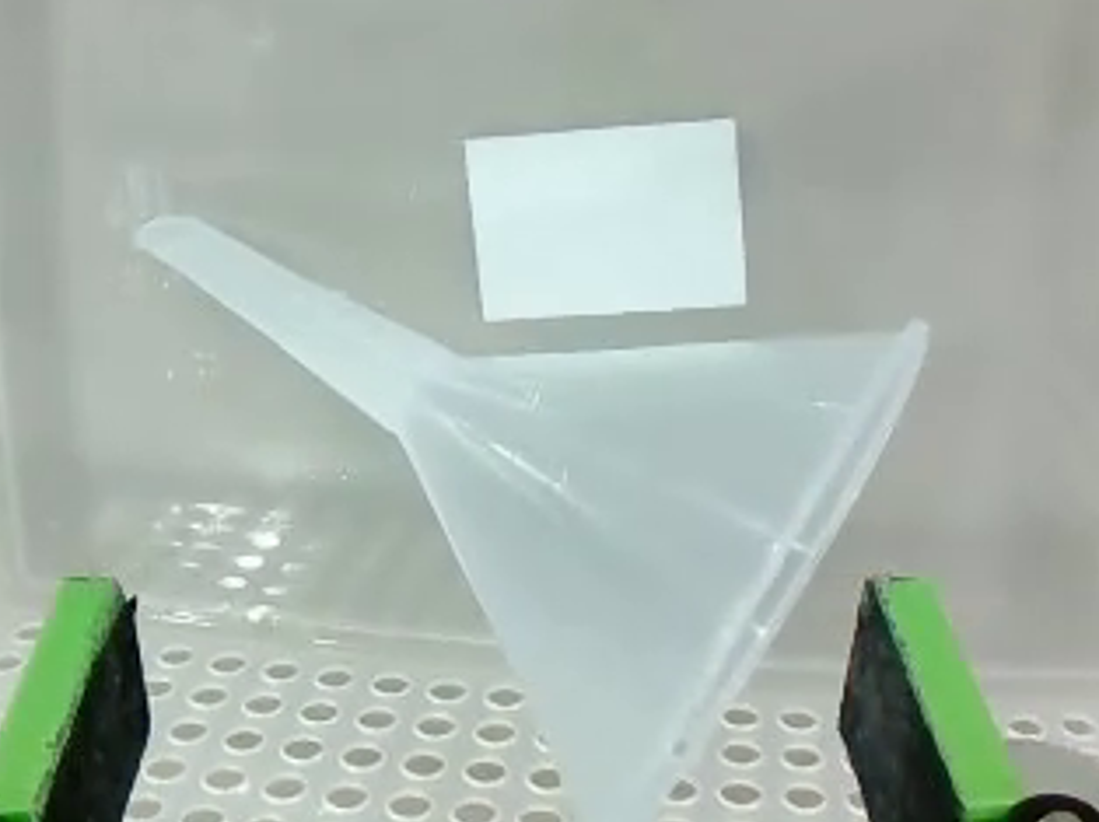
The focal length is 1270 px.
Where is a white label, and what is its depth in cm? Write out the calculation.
Location: (607, 215)
Edge pixels: (472, 231), (741, 212)
Span in the image = √((741 - 472)² + (231 - 212)²) = 270 px
Real span ≈ 5.1 cm
Depth = focal length · real span / span in the image = 1270 · 5.1 / 270 = 24.0 cm
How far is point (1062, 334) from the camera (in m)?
0.225
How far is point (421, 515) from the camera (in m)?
0.258
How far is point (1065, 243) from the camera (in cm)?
22.1
